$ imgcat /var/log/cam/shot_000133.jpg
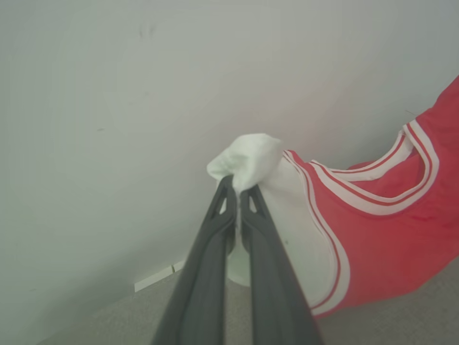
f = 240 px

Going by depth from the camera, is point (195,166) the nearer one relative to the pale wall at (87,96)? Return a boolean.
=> false
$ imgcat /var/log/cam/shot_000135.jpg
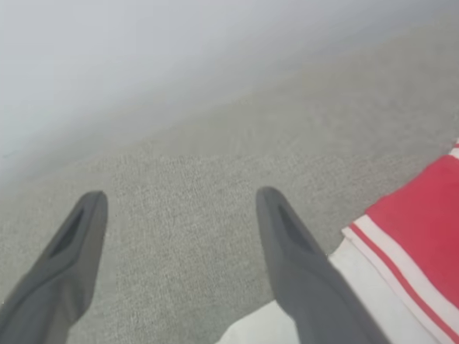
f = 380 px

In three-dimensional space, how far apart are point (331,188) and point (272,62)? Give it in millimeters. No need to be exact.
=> 279 millimeters
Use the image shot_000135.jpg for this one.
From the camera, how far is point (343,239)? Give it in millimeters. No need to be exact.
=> 235 millimeters
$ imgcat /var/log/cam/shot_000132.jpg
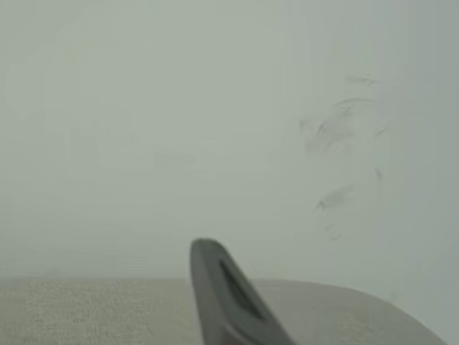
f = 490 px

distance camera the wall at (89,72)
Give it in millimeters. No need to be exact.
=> 529 millimeters
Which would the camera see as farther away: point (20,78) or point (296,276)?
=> point (296,276)
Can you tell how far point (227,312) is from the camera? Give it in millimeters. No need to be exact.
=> 86 millimeters
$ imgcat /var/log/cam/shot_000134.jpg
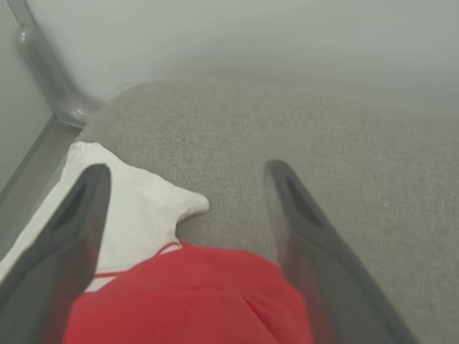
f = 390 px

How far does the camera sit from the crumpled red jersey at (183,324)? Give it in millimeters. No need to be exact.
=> 164 millimeters
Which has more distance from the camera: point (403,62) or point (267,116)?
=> point (403,62)
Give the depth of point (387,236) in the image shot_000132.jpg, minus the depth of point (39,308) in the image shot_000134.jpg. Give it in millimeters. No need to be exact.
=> 634 millimeters
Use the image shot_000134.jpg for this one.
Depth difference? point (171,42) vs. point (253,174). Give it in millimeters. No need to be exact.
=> 245 millimeters
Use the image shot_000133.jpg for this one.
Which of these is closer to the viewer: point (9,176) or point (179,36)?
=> point (179,36)
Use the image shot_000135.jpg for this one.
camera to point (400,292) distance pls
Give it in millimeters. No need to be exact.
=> 212 millimeters
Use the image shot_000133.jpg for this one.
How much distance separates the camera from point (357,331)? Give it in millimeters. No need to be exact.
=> 209 millimeters
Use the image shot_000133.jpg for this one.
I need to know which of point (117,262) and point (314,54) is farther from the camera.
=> point (117,262)
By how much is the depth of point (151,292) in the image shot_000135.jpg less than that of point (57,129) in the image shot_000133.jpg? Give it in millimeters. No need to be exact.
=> 80 millimeters
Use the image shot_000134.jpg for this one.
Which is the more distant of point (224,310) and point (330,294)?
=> point (224,310)
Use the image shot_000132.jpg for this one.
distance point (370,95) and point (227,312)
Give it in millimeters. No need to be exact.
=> 581 millimeters
